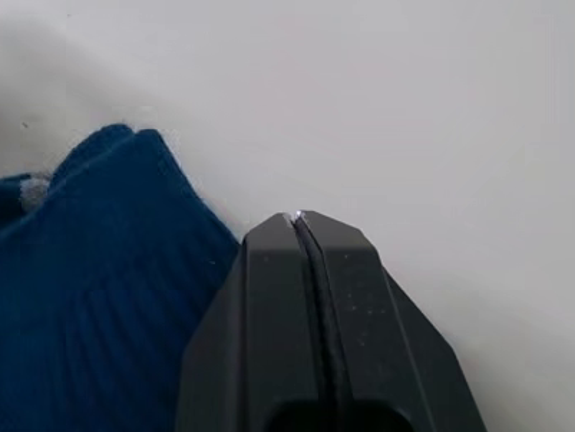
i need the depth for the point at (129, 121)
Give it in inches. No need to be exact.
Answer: 5 inches
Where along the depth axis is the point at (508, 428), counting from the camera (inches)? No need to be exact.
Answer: 4 inches
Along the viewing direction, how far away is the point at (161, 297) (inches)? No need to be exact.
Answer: 4 inches
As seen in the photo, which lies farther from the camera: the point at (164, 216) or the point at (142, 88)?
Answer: the point at (142, 88)
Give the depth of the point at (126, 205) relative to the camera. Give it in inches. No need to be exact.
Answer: 4 inches
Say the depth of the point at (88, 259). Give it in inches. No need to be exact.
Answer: 4 inches
